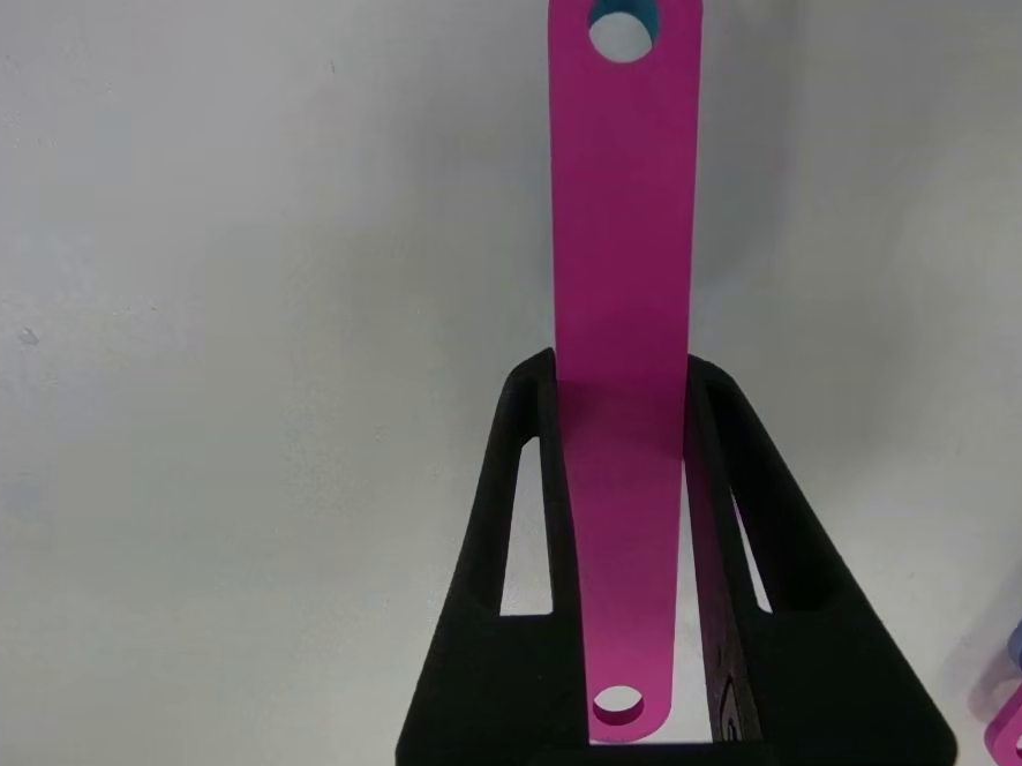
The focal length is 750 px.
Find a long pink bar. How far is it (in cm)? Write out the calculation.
Position in the image: (624, 231)
Edge pixels: (556, 371), (686, 371)
Span in pixels = 686 - 556 = 130 px
Physical span ≈ 2.0 cm
Distance = focal length × physical span / span in pixels = 750 × 2.0 / 130 = 11.5 cm
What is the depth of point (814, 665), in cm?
7.4
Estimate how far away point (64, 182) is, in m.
0.127
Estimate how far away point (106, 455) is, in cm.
14.5
